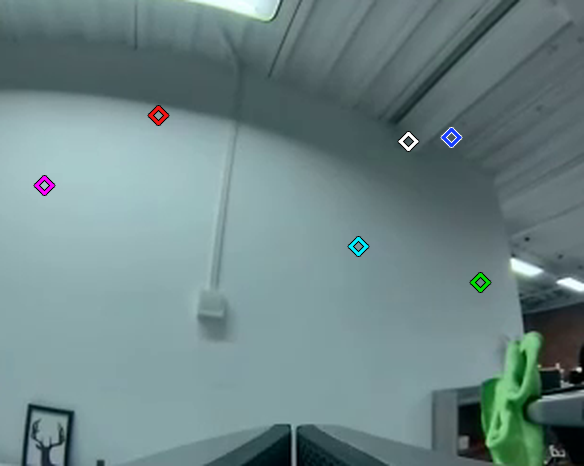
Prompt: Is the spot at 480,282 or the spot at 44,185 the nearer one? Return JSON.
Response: {"result": "spot at 44,185"}

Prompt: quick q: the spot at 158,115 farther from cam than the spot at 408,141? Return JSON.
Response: {"result": false}

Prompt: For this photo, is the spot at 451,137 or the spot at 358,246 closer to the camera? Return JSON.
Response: {"result": "spot at 358,246"}

